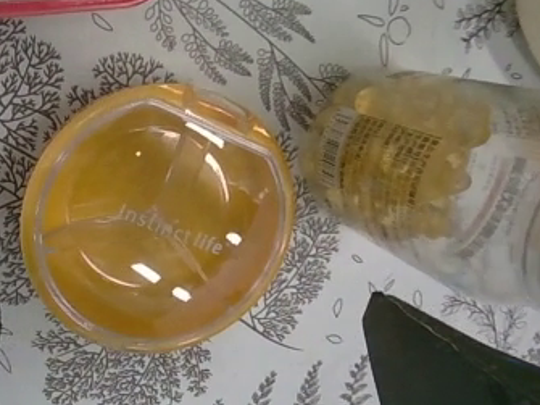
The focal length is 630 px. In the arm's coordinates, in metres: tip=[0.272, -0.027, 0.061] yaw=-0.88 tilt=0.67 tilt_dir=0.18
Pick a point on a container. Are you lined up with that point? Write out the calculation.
Container: at (158, 218)
Going straight down, the gripper lands at: (141, 264)
Error right in the picture ≈ 0.004 m
Error up in the picture ≈ 0.013 m
Picture right, in the arm's axes = (cos(yaw), sin(yaw)) = (cos(-0.88), sin(-0.88)) = (0.637, -0.771)
Picture up, in the arm's axes = (-sin(yaw), cos(yaw)) = (0.771, 0.637)
Move = error right × picture right + error up × picture up = 0.004 × (0.637, -0.771) + 0.013 × (0.771, 0.637) = (0.013, 0.005) m
Goal = tip + move = (0.272, -0.027) + (0.013, 0.005) = (0.285, -0.022) m
Distance to move = √(0.013² + 0.005²) = 0.014 m
Lined up (within 0.02 m)? 0.014 < 0.02, so yes
